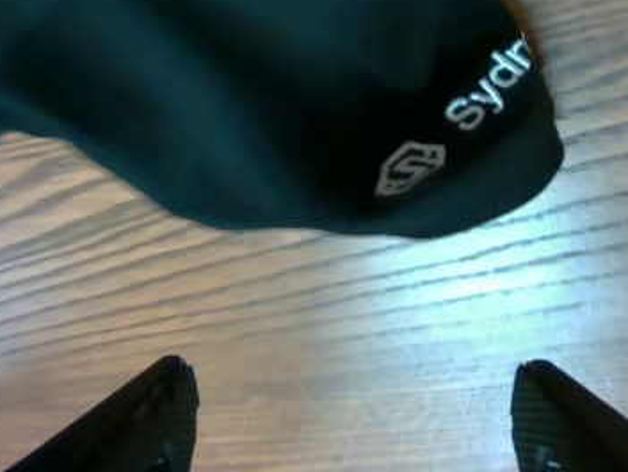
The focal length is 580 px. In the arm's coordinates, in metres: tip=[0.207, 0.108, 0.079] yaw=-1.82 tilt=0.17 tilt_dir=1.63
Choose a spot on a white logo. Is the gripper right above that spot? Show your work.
White logo: at (415, 161)
Spot straight below the gripper: (392, 205)
Error right in the image: about 0.005 m
Error up in the image: about 0.010 m
Image right, in the arm's axes = (cos(yaw), sin(yaw)) = (cos(-1.82), sin(-1.82)) = (-0.247, -0.969)
Image up, in the arm's axes = (-sin(yaw), cos(yaw)) = (0.969, -0.247)
Move = error right * image right + error up * image up = 0.005 * (-0.247, -0.969) + 0.010 * (0.969, -0.247) = (0.008, -0.007) m
Goal = tip + move = (0.207, 0.108) + (0.008, -0.007) = (0.215, 0.101) m
Length of the move = sqrt(0.008^2 + (-0.007)^2) = 0.011 m
Lined up (within 0.02 m)? 0.011 < 0.02, so yes
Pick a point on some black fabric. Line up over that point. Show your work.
Black fabric: at (209, 16)
Spot straight below the gripper: (392, 205)
Error right in the image: about -0.055 m
Error up in the image: about 0.040 m
Image right, in the arm's axes = (cos(yaw), sin(yaw)) = (cos(-1.82), sin(-1.82)) = (-0.247, -0.969)
Image up, in the arm's axes = (-sin(yaw), cos(yaw)) = (0.969, -0.247)
Move = error right * image right + error up * image up = -0.055 * (-0.247, -0.969) + 0.040 * (0.969, -0.247) = (0.052, 0.043) m
Goal = tip + move = (0.207, 0.108) + (0.052, 0.043) = (0.259, 0.151) m
Length of the move = sqrt(0.052^2 + 0.043^2) = 0.067 m
Lined up to begin with (within 0.02 m)? 0.067 >= 0.02, so no
